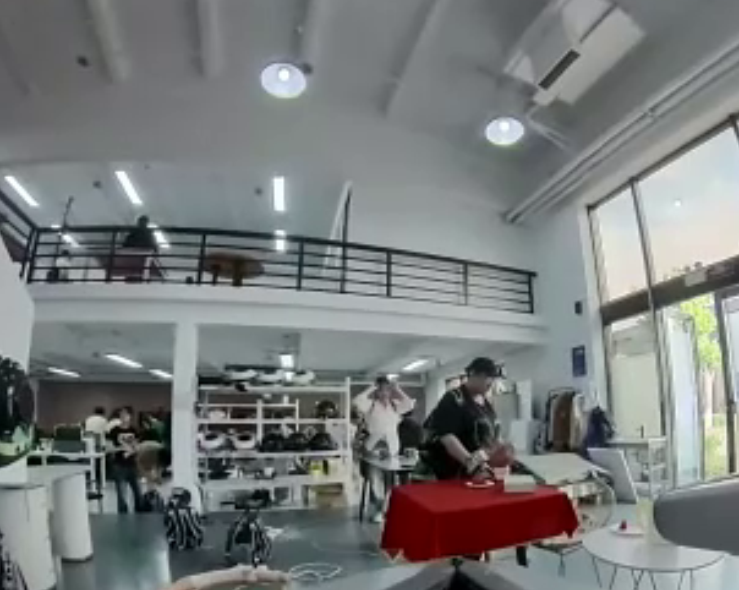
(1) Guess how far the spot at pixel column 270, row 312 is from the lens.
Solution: Close to 4.79 m.
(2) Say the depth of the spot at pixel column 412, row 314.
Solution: It's roughly 5.13 m from the lens.
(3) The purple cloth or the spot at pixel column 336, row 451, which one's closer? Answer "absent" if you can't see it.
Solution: absent
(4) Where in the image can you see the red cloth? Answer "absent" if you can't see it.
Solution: column 485, row 515
